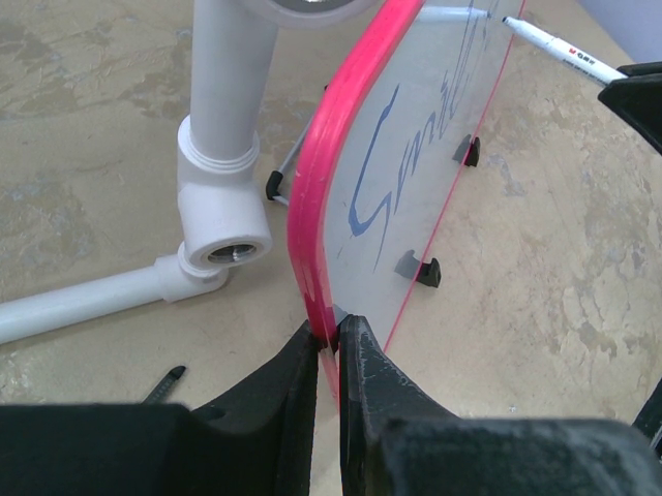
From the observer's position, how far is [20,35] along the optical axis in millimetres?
390

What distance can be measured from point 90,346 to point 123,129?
180mm

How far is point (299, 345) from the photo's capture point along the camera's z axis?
0.387ft

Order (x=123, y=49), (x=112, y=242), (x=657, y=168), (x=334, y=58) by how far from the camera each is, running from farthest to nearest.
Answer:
(x=657, y=168)
(x=334, y=58)
(x=123, y=49)
(x=112, y=242)

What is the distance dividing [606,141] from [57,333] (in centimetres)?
61.3

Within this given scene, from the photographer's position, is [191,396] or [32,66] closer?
[191,396]

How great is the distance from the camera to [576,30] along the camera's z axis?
1.993 feet

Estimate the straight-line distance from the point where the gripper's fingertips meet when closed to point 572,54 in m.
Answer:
0.197

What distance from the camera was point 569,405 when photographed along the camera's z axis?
0.391 m

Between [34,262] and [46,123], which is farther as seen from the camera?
[46,123]

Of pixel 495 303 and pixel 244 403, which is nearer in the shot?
pixel 244 403

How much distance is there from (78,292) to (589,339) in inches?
17.58

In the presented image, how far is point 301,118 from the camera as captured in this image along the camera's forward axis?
43.2 centimetres

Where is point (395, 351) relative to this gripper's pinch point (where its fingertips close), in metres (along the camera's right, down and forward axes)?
(0.052, 0.062, 0.221)

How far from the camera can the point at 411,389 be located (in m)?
0.088

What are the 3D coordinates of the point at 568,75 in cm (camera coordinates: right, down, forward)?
(31.4, -22.8, 56.5)

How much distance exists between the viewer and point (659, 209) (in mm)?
517

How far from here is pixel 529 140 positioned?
19.79 inches

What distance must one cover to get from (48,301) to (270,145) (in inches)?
8.41

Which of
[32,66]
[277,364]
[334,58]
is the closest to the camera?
[277,364]

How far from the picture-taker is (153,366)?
321 mm

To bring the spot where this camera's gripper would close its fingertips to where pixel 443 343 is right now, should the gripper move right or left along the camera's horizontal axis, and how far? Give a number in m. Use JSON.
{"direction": "right", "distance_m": 0.097}

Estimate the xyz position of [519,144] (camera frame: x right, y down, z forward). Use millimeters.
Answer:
(217, -119, 496)

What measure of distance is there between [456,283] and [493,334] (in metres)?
0.057

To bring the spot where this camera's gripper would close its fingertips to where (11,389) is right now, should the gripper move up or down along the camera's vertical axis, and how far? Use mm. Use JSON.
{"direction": "down", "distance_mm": 65}

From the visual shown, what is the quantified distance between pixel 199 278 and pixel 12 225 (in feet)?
0.461

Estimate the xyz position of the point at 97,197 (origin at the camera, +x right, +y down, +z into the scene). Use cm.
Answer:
(-18.0, -3.9, 35.6)
